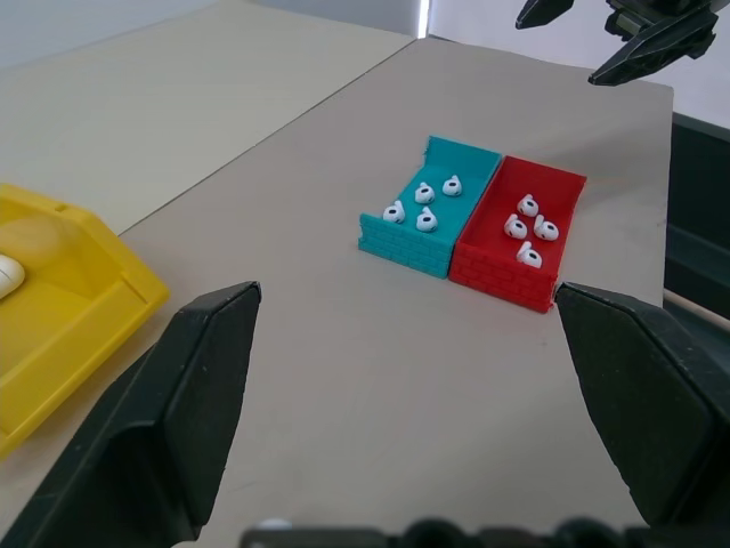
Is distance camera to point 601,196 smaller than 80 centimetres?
yes
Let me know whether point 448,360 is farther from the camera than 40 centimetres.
no
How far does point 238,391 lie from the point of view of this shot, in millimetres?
Somewhere near 88 millimetres.
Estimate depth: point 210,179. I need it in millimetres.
Point 210,179 sits about 395 millimetres away.
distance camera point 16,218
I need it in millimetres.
It's 255 millimetres away.
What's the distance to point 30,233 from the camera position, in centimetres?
Around 25.9 centimetres.
